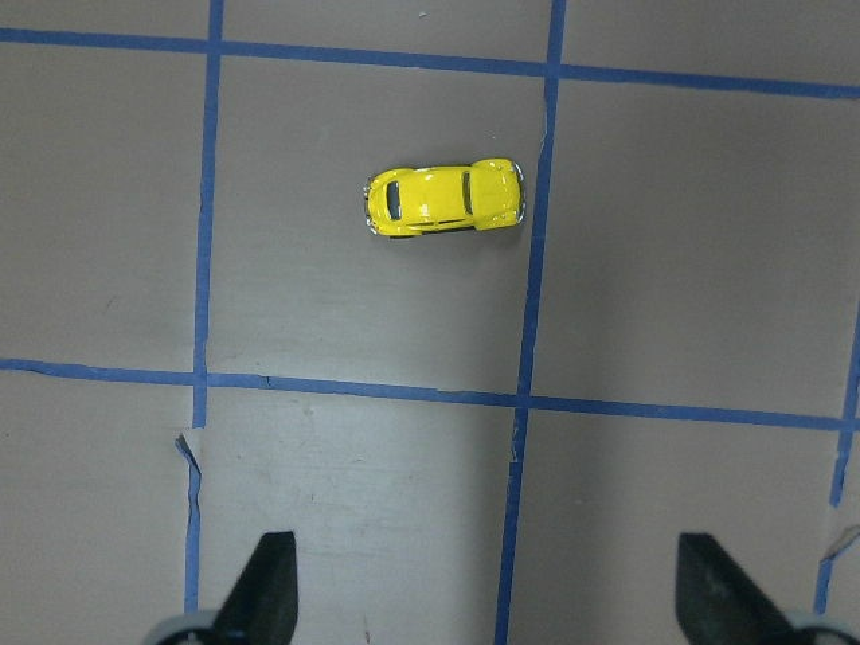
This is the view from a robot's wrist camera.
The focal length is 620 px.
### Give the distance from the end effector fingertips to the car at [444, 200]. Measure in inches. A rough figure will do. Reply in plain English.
Distance is 12 inches.

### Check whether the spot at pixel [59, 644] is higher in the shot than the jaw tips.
No.

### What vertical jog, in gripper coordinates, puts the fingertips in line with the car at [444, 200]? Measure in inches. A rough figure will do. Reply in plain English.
Shift 4 inches up.

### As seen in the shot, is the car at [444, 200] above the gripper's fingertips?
Yes.

